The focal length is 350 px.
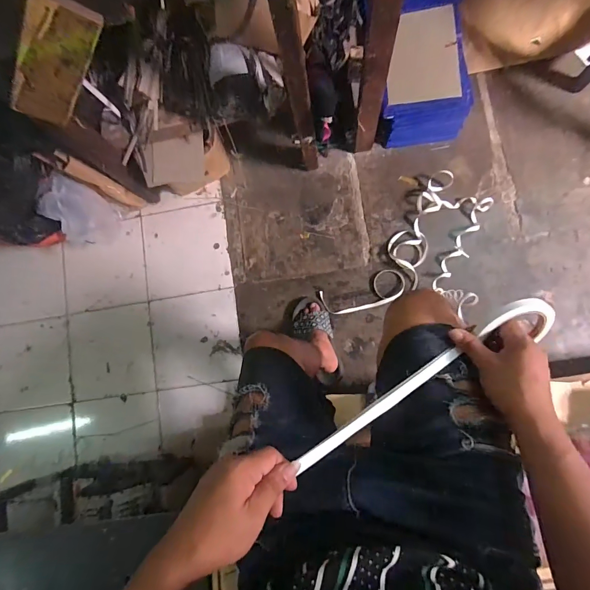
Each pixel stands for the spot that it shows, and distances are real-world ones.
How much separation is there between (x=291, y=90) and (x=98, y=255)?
826 mm

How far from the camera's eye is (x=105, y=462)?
1.093 m

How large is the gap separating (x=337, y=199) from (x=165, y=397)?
0.847m

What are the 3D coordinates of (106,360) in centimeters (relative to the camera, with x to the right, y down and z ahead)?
(-63.4, 22.3, 116.0)

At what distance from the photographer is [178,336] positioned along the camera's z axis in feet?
3.717

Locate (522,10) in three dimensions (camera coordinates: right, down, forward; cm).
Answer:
(70.8, -88.2, 111.3)

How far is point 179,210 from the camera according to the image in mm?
1188

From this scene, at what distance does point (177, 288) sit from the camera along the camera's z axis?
117.7cm

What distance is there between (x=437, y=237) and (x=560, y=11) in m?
0.781

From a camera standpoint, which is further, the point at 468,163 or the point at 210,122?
the point at 468,163

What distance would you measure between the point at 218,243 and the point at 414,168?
668mm

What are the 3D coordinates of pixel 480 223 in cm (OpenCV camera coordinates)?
(55.0, -20.8, 103.3)

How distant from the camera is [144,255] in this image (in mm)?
1188

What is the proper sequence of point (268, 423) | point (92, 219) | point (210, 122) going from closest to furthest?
point (268, 423) → point (210, 122) → point (92, 219)

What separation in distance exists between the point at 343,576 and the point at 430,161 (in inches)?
43.60

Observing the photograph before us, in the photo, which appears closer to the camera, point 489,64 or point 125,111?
point 125,111

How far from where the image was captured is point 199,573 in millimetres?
265

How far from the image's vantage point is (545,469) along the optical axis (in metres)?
0.330

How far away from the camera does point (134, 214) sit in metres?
1.162

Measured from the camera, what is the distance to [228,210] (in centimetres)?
117.1

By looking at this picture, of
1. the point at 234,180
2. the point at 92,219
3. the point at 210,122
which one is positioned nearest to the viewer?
the point at 210,122

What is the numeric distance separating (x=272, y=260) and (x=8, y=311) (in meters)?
0.940

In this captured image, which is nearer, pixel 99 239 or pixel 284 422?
pixel 284 422
